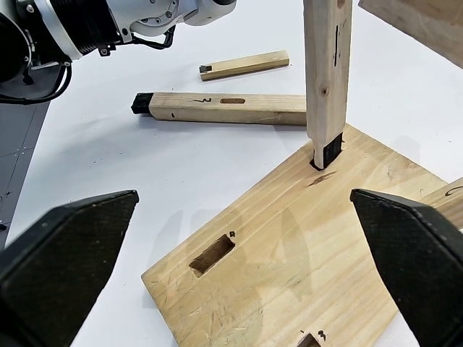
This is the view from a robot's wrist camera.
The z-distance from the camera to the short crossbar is 324 mm.
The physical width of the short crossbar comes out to 28 mm.
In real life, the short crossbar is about 134 mm long.
